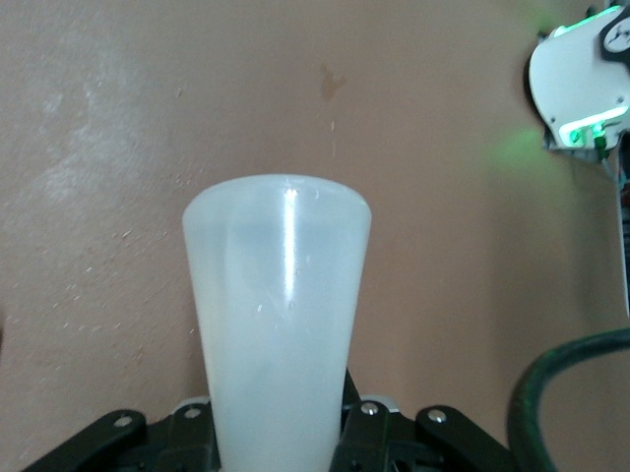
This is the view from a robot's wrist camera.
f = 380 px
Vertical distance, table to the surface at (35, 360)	0.0 cm
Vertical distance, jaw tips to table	17.1 cm
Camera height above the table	32.6 cm
